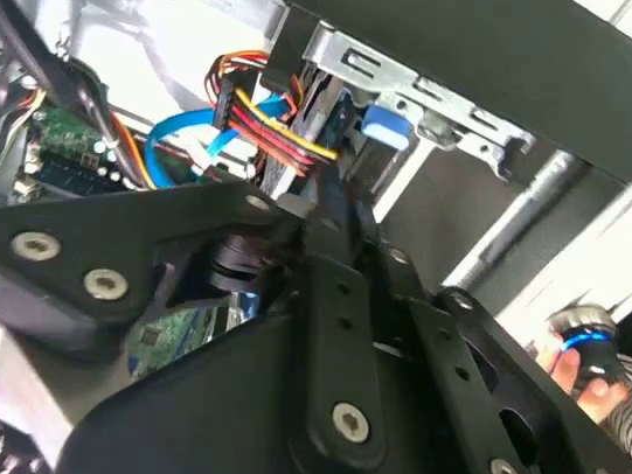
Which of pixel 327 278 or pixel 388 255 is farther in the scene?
pixel 388 255

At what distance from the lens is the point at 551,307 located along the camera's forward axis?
442mm

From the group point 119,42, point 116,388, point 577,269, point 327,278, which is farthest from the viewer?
point 577,269

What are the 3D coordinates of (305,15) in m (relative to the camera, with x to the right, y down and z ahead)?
(-0.003, -0.063, 0.129)

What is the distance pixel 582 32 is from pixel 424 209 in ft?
0.514

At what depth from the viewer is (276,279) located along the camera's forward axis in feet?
0.378

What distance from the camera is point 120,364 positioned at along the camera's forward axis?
7.3 centimetres

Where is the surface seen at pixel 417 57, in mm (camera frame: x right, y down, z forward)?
(29, -52, 133)

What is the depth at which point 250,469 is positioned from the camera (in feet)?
0.206

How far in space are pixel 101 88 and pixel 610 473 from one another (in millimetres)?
260

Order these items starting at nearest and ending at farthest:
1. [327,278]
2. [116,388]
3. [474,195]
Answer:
[116,388], [327,278], [474,195]

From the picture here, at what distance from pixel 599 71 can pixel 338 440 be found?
13.4cm

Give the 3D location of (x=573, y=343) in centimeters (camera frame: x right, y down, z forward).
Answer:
(23.4, 9.7, 42.7)

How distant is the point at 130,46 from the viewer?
0.958 ft

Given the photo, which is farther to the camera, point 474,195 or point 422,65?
point 474,195

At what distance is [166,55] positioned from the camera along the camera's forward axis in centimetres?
29.6

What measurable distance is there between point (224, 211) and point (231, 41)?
22.5cm

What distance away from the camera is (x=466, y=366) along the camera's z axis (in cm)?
9.2

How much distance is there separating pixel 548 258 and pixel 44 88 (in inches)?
8.51

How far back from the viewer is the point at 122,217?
0.284 ft

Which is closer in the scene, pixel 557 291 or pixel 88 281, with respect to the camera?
pixel 88 281

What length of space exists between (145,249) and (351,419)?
0.046 m

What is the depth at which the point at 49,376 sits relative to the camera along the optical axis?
0.066m
